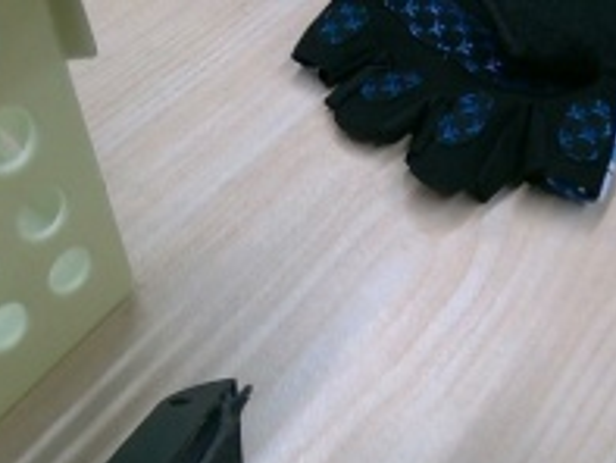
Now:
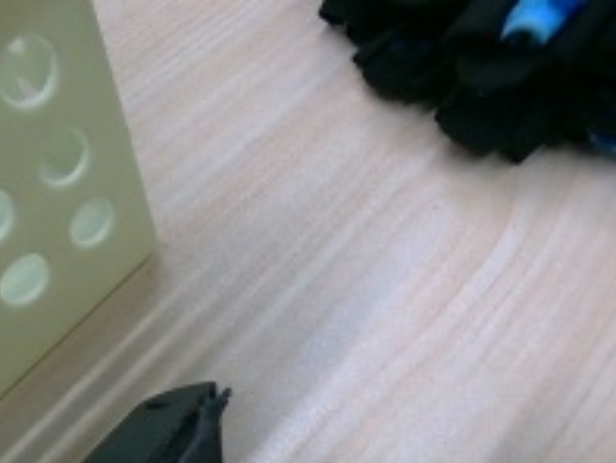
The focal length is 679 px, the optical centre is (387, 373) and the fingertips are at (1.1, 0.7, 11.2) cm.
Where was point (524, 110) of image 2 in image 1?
[487, 153]
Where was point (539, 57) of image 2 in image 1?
[500, 107]
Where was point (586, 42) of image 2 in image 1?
[543, 93]
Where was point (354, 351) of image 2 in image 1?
[324, 388]
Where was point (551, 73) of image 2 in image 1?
[513, 121]
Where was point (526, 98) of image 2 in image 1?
[490, 142]
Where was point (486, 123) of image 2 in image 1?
[453, 165]
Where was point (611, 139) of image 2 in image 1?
[566, 184]
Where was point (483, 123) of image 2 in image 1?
[450, 165]
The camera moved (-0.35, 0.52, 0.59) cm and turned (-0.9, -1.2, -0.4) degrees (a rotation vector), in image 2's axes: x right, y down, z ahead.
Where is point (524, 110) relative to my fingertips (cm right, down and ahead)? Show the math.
Match in image 1: (487, 153)
Lens distortion: small
With the camera's turn undone = (487, 153) rotated by (0.9, 1.2, 0.4) degrees = (504, 141)
Disparity in y = 141 − 110 = 31 px
Pixels from centre = 141 − 373 = -232 px
Depth = (focal length × move down − pixels from centre × move ahead) / disparity = (679 × 0.52 − (-232) × 0.59) / 31 = (353.08 − (-136.88)) / 31 = 489.96 / 31 = 15.8 cm
Right of the camera = (x − centre x) × depth / focal length = (524 − 387) × 15.8 / 679 = 3.2 cm
Down from the camera = (y − centre y) × depth / focal length = (110 − 373) × 15.8 / 679 = -6.1 cm
Offset = (right, down, depth) − fingertips = (3.2, -6.1, 15.8) − (1.1, 0.7, 11.2) = (2.1, -6.8, 4.6) cm
Would the fingertips close on that exact spot? no
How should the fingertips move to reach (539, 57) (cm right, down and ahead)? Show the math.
Match in image 1: (500, 107)
Lens distortion: small
With the camera's turn undone = (500, 107) rotated by (0.9, 1.2, 0.4) degrees = (517, 94)
Disparity in y = 94 − 57 = 37 px
Pixels from centre = 94 − 373 = -279 px
Depth = (focal length × move down − pixels from centre × move ahead) / disparity = (679 × 0.52 − (-279) × 0.59) / 37 = (353.08 − (-164.61)) / 37 = 517.69 / 37 = 14.0 cm
Right of the camera = (x − centre x) × depth / focal length = (539 − 387) × 14.0 / 679 = 3.1 cm
Down from the camera = (y − centre y) × depth / focal length = (57 − 373) × 14.0 / 679 = -6.5 cm
Offset = (right, down, depth) − fingertips = (3.1, -6.5, 14.0) − (1.1, 0.7, 11.2) = (2.0, -7.2, 2.8) cm
Would the fingertips close on that exact spot? no
